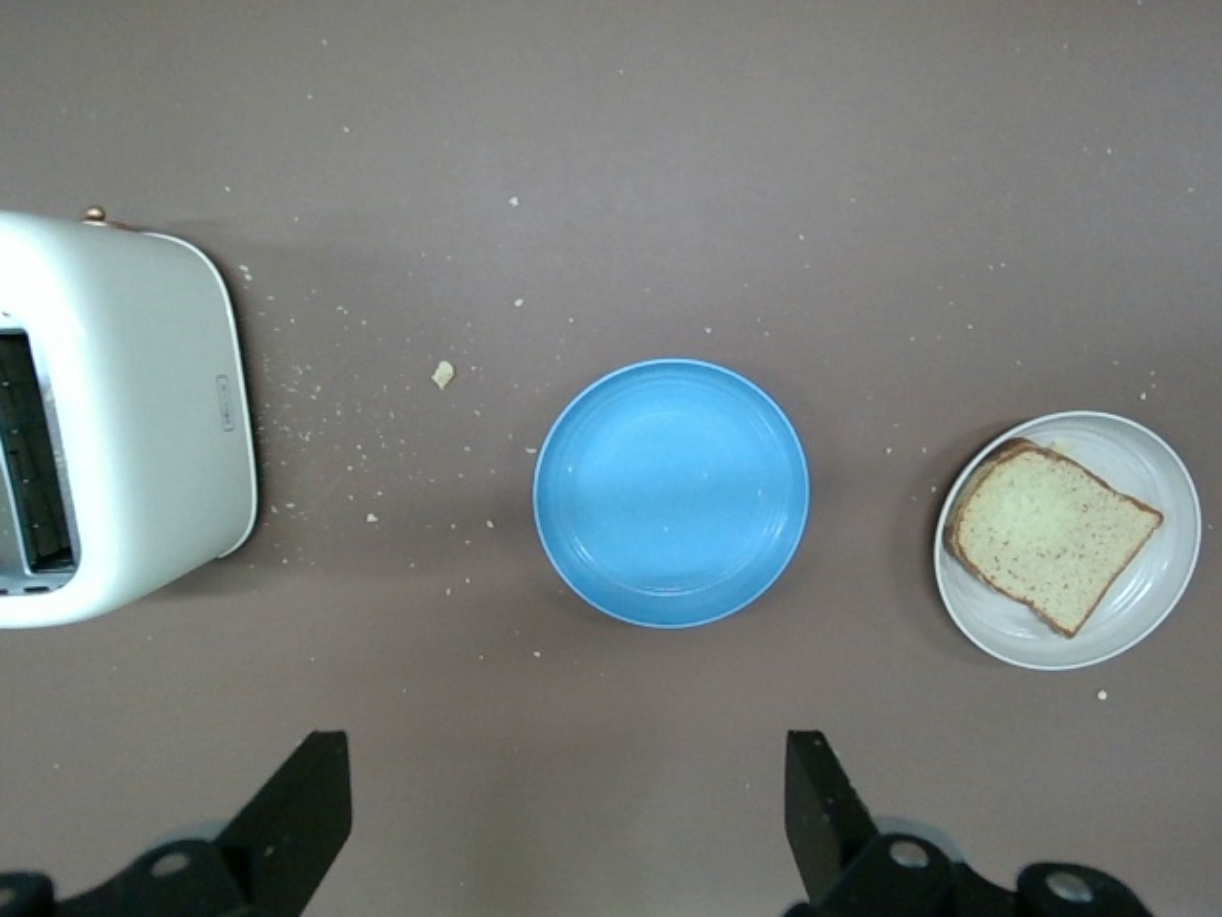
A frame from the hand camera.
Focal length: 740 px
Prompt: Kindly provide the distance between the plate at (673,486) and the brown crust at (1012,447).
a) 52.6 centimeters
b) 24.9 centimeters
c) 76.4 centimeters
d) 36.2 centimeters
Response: b)

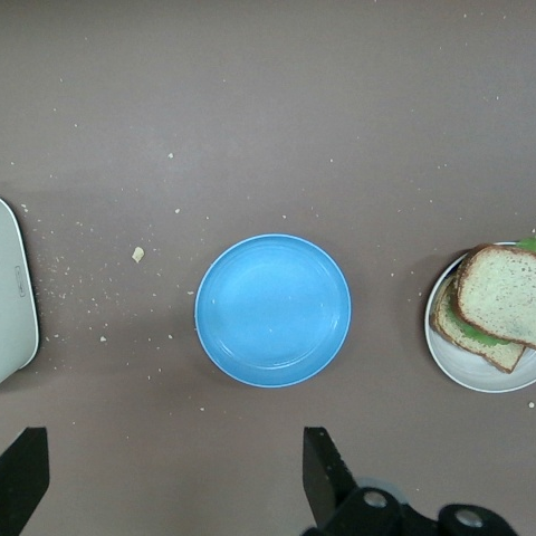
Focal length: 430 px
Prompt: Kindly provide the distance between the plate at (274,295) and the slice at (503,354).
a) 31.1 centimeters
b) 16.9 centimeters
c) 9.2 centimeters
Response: a)

